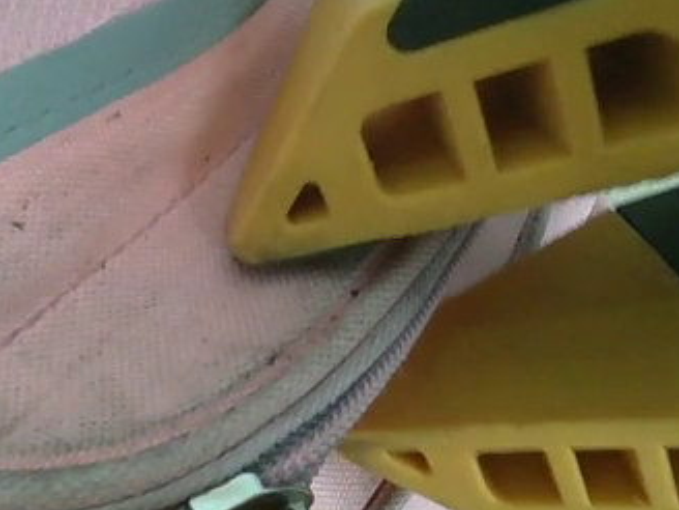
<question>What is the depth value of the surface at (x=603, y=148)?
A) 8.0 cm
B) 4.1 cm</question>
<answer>A</answer>
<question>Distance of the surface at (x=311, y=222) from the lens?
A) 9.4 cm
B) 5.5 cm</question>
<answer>A</answer>
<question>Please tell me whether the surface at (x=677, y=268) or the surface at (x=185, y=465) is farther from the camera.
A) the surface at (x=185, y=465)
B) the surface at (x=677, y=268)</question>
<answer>B</answer>
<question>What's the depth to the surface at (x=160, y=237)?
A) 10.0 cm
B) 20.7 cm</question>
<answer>A</answer>
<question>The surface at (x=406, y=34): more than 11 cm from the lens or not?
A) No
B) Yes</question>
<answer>A</answer>
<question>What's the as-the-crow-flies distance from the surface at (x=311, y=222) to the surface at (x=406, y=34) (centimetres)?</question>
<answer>2.6 cm.</answer>
